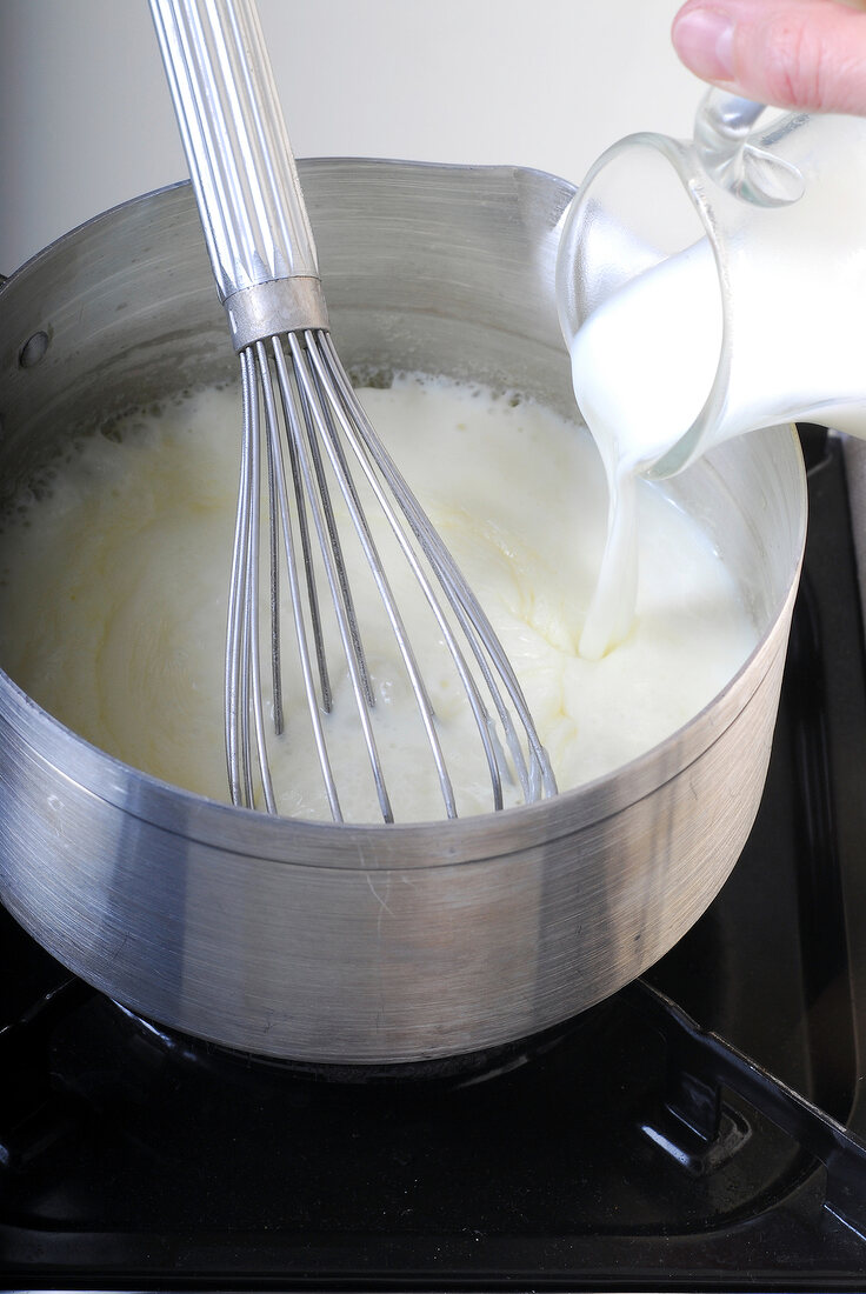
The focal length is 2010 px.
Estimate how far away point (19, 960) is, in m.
0.441
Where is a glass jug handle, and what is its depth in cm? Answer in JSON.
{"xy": [745, 151], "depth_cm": 40.2}
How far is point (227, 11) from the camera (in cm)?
42.9
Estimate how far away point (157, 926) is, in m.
0.371
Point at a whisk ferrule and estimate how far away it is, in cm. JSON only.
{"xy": [274, 309], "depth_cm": 42.9}
